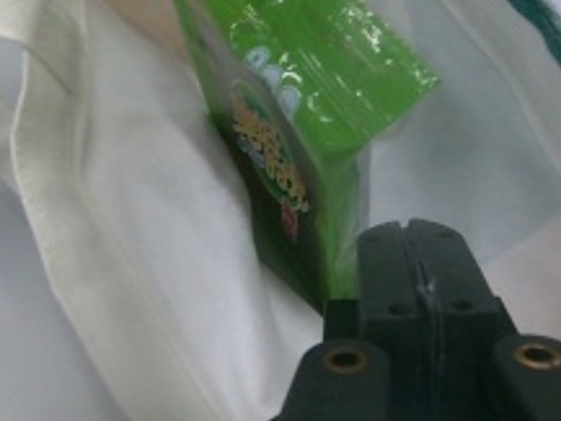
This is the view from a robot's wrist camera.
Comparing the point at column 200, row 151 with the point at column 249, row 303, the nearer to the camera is the point at column 249, row 303.
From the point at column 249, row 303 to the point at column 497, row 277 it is 4.1 in.
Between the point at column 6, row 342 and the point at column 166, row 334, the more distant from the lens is the point at column 6, row 342.
